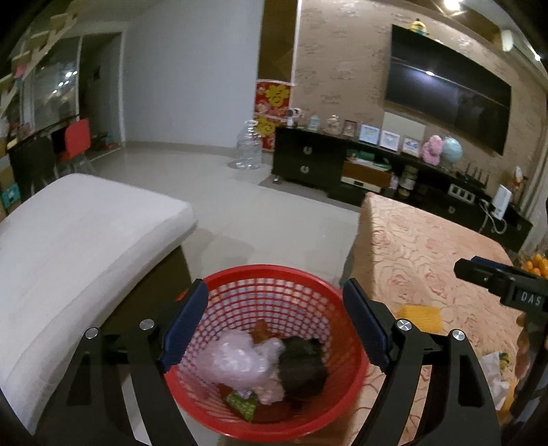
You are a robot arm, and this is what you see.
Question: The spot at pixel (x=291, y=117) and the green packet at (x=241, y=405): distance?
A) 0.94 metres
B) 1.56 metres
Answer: B) 1.56 metres

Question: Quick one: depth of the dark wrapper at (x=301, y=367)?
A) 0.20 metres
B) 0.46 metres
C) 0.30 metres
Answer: A) 0.20 metres

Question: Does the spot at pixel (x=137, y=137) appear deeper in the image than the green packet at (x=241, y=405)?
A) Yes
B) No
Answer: A) Yes

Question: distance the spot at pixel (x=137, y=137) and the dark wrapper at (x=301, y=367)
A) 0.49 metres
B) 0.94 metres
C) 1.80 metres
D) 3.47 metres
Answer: D) 3.47 metres

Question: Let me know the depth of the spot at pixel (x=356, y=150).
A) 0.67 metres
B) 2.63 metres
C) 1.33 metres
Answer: C) 1.33 metres

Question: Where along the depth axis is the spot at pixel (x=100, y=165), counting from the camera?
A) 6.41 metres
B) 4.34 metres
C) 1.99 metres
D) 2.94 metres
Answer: C) 1.99 metres

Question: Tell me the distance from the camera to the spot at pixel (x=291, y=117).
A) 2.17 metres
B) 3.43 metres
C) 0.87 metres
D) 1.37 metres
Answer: D) 1.37 metres

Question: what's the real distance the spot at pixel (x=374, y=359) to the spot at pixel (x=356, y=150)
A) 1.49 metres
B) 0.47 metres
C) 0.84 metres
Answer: A) 1.49 metres

